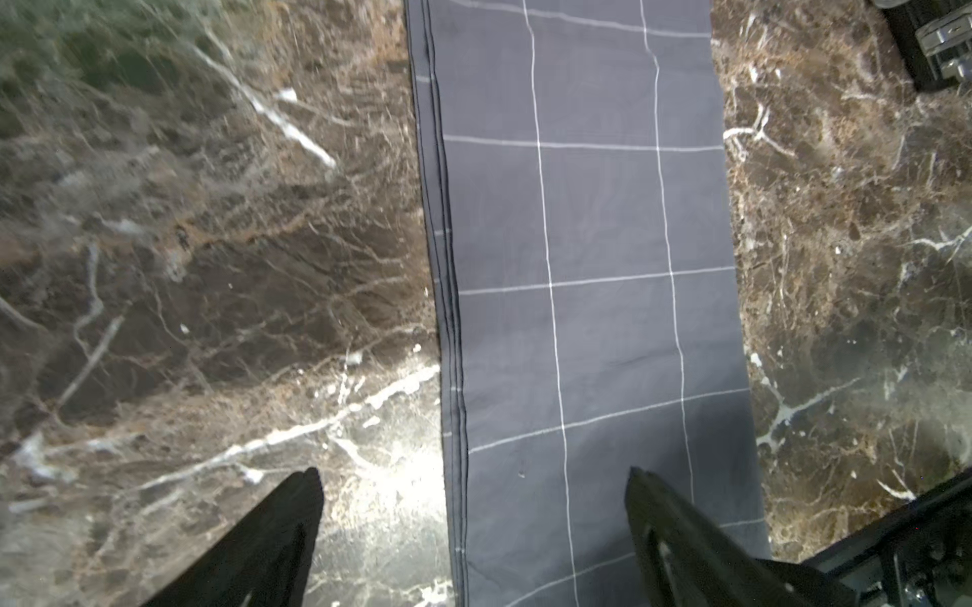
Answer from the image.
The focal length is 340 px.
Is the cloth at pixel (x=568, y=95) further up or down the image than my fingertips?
Up
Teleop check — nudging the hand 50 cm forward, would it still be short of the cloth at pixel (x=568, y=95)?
No
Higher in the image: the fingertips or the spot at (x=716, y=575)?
The fingertips
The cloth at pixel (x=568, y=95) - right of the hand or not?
Yes
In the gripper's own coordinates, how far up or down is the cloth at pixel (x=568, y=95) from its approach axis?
9.8 cm up
